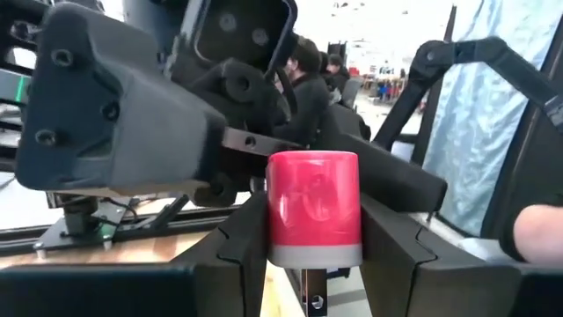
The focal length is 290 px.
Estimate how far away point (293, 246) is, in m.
0.084
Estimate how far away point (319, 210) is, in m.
0.084
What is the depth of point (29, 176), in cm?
9.0
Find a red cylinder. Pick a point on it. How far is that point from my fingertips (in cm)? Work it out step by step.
Where the fingertips would meet: pixel (310, 211), depth ≈ 11.0 cm
Red cylinder: pixel (313, 209), depth ≈ 8.4 cm
Forward = object depth - fingertip depth = 8.4 - 11.0 = -2.6 cm
Right of the fingertips ≈ -0.1 cm
Down from the fingertips ≈ -0.5 cm
Straight-line distance = √(forward² + right² + down²) = √((-2.6)² + (-0.1)² + (-0.5)²) = 2.6 cm
